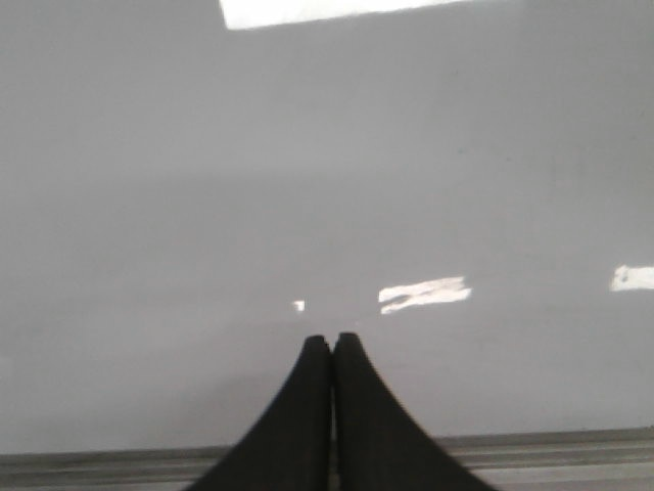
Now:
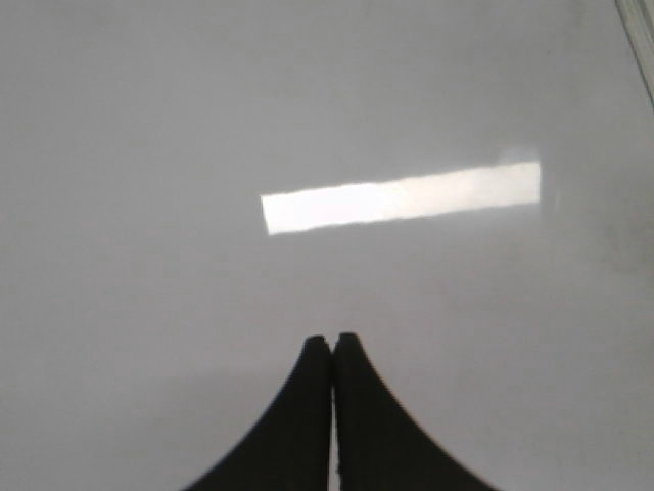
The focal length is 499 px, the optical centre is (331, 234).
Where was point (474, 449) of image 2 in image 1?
[452, 176]
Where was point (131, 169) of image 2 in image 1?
out of view
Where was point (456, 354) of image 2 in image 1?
[441, 68]
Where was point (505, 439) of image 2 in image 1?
[489, 165]
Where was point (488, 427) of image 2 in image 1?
[471, 152]
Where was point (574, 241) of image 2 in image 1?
out of view
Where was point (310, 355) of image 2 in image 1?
on the gripper
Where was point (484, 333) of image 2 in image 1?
[479, 41]
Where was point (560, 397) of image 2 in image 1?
[561, 116]
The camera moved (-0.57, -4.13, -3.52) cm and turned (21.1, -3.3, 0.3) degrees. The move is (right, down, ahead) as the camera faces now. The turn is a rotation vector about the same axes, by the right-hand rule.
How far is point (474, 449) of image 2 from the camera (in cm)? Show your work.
Match in image 1: (452, 176)
Lens distortion: small
Without the rotation = (452, 176) rotated by (-21.1, 3.3, -0.3) degrees = (487, 363)
Parallax in y = 363 - 449 = -86 px
Pixels from centre = 363 - 234 = 129 px
Depth = (focal length × move down - pixels from centre × move ahead) / parallax = (499 × (-4.13) - 129 × (-3.52)) / (-86) = (-2060.87 - (-454.08)) / (-86) = -1606.79 / (-86) = 18.7 cm
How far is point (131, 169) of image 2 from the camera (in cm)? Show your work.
Match in image 1: out of view, so can't triangulate
Depth ≈ 25.4 cm
